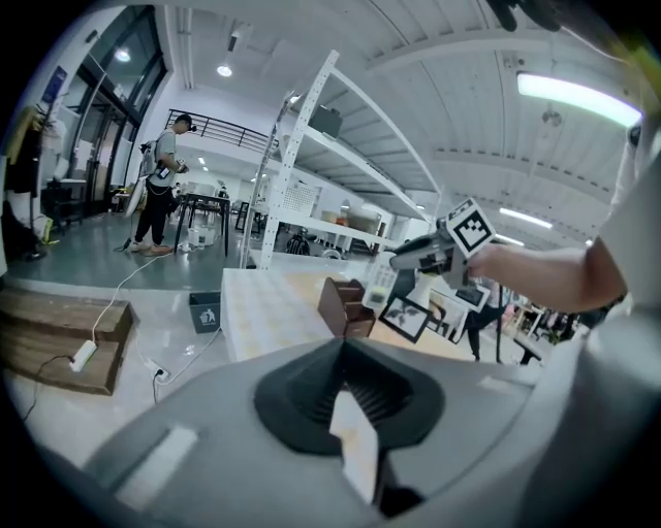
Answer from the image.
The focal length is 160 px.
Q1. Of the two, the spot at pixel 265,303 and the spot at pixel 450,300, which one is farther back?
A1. That's the spot at pixel 450,300.

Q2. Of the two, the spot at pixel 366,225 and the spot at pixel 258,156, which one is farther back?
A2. That's the spot at pixel 258,156.

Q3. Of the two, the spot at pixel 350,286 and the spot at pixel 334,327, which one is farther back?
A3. That's the spot at pixel 350,286.

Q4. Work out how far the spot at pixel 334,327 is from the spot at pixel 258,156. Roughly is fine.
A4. Approximately 6187 millimetres.

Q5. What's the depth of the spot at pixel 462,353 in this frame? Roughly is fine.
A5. Close to 408 millimetres.

